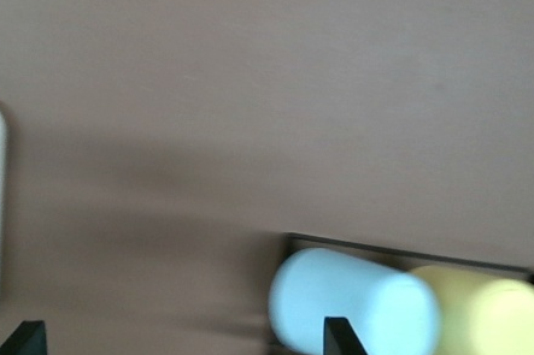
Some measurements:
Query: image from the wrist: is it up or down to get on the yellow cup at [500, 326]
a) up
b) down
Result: b
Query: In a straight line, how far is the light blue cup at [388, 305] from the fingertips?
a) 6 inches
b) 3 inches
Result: a
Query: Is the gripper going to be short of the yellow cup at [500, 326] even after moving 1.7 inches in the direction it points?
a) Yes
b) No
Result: a
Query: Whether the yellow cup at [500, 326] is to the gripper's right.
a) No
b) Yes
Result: b
